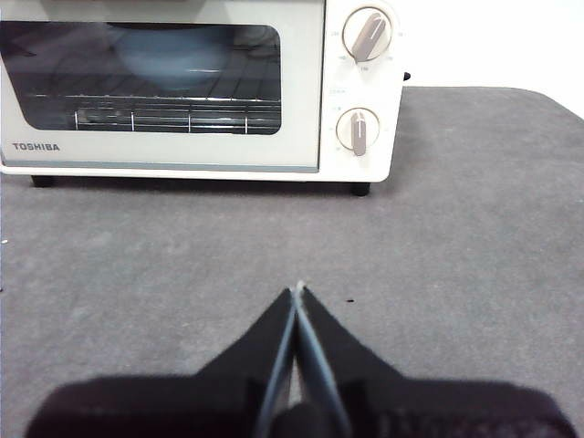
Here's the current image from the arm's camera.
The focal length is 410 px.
(1) How much distance separates the camera from the spot at 471,68?
Solution: Approx. 721 mm.
(2) At what distance from the camera does the oven @ 302,91 appear?
Solution: Approx. 339 mm.
(3) The spot at 160,267 is how far from the camera?
Solution: Approx. 317 mm.
